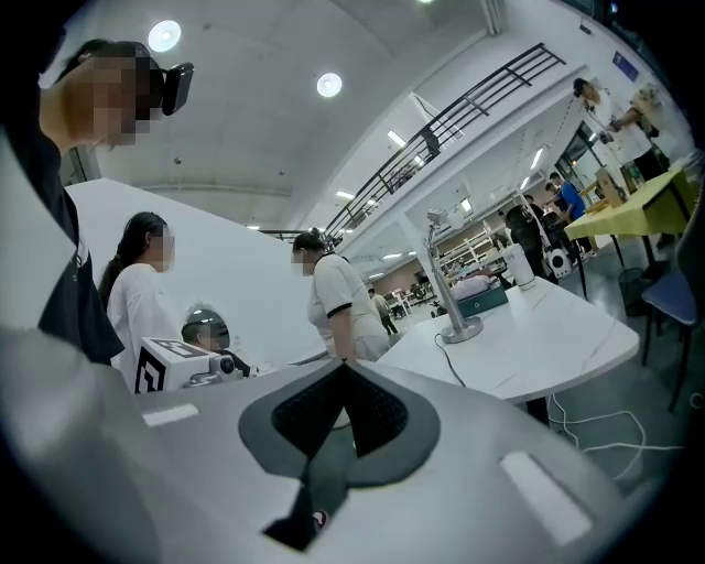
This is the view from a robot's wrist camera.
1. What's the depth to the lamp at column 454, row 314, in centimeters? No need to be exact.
48 centimeters
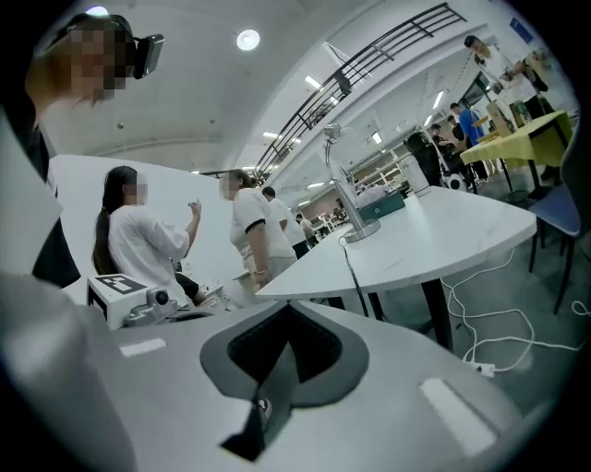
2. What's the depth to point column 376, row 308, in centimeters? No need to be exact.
75 centimeters
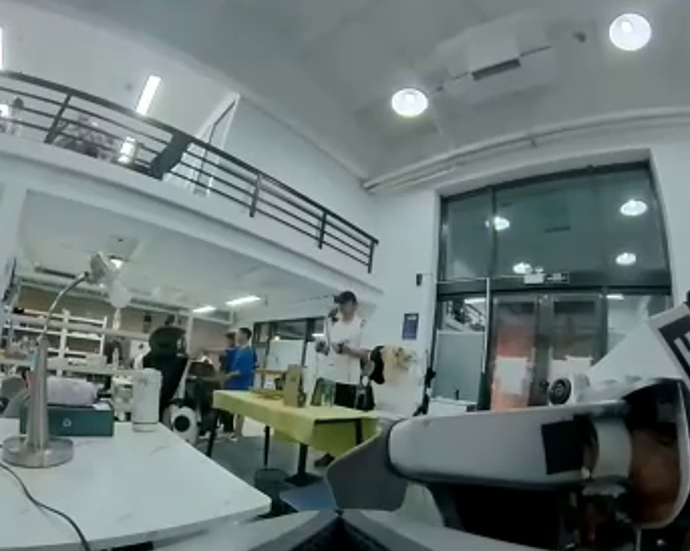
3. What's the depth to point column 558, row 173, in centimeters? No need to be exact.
438 centimeters
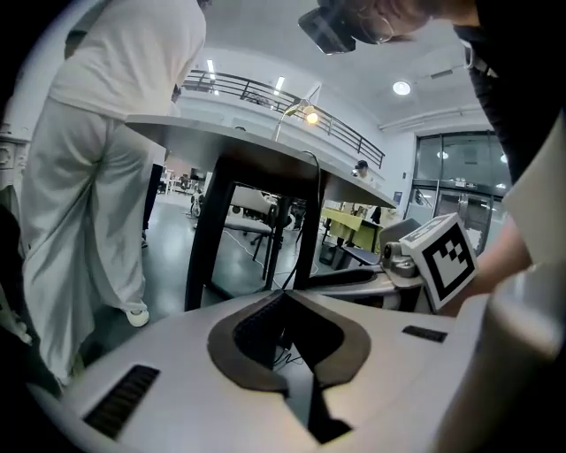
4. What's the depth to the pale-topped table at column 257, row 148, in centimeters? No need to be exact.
21 centimeters
